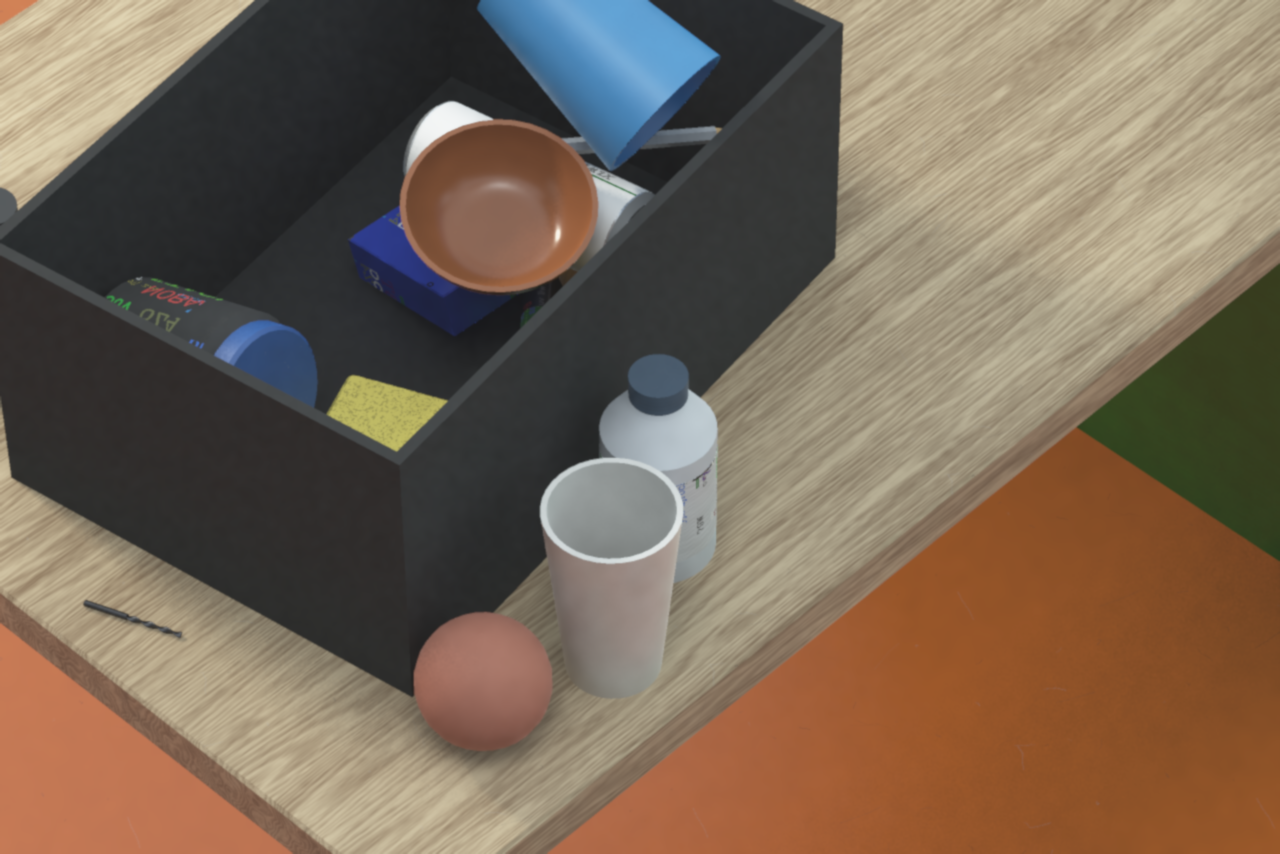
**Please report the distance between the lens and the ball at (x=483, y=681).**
Somewhere near 2.50 m.

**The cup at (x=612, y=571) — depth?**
Close to 2.49 m.

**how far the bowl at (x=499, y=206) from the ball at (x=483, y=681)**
0.28 m or so.

